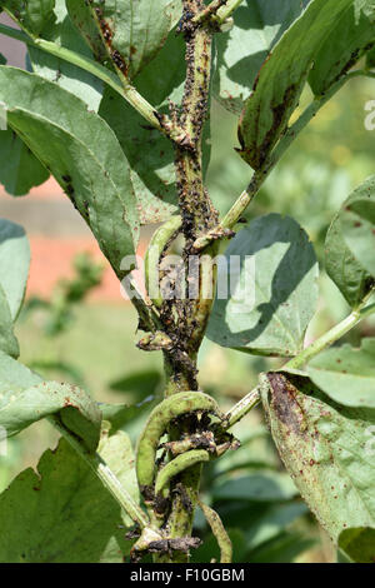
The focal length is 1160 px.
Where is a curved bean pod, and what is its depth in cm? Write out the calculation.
Position in the image: (161, 425)
Endpoints: (136, 474), (195, 392)
Span in pixels = √((195 − 136)² + (474 − 392)²) = 101 px
True span ≈ 4.5 cm
Distance = focal length × true span ÷ span in pixels = 1160 × 4.5 ÷ 101 = 51.7 cm
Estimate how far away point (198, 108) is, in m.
0.518
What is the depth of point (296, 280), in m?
0.589
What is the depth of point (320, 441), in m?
0.505
